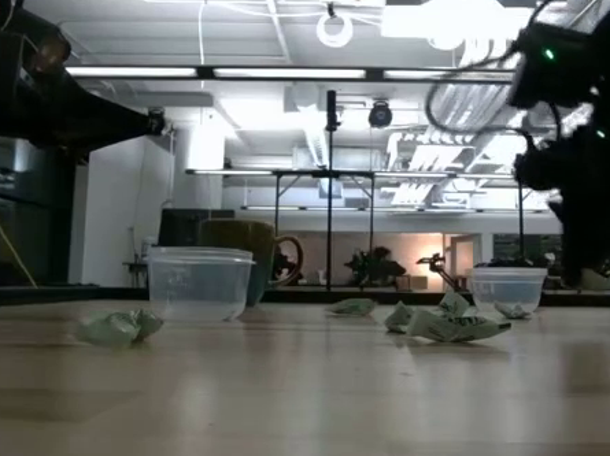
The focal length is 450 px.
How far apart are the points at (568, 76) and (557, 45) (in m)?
0.028
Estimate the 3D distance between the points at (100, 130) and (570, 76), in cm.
41.9
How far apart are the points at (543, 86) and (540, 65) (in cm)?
1.9
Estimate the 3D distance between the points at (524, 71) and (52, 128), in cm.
40.6
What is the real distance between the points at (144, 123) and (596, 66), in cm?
41.3
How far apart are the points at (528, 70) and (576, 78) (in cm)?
4.0
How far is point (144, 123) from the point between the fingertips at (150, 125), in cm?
1.6
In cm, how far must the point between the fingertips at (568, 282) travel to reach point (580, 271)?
1.8
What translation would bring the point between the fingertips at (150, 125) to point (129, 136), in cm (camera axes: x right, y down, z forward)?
-2.2, 1.0, 0.5
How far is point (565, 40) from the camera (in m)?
0.391
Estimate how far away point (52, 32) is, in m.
0.408
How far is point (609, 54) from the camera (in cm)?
39.0
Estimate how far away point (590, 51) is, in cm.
38.3
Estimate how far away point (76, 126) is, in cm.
39.2
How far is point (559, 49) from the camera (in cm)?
38.5
